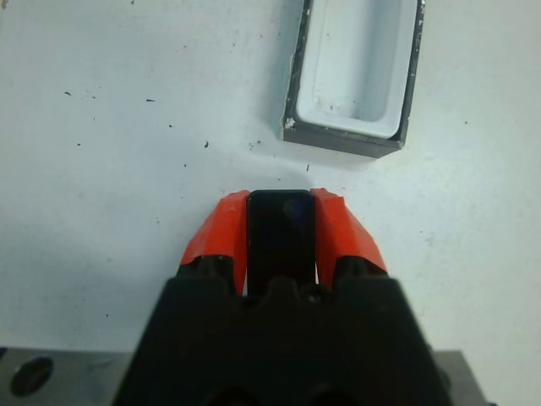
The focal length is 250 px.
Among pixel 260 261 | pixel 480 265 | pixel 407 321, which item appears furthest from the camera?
pixel 480 265

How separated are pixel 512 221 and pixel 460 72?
3.13 inches

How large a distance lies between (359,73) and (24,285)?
6.96 inches

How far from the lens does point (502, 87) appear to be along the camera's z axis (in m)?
0.126

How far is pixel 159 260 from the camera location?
0.366 ft

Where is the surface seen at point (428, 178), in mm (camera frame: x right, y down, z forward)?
(73, -20, 123)

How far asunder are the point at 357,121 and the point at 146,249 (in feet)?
0.339

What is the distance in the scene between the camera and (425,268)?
0.403ft

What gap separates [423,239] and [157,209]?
0.412ft

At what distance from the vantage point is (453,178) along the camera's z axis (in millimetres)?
124

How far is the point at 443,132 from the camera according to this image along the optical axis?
0.403ft

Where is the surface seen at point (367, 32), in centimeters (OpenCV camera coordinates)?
(4.1, -8.6, 11.6)

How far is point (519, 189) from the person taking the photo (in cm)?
12.7

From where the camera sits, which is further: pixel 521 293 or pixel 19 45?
pixel 521 293

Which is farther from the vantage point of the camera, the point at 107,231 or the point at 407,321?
the point at 107,231

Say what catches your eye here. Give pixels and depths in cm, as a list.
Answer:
- box [347,140]: 10.1 cm

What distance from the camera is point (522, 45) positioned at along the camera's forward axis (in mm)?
127

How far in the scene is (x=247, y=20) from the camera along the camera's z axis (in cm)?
11.4
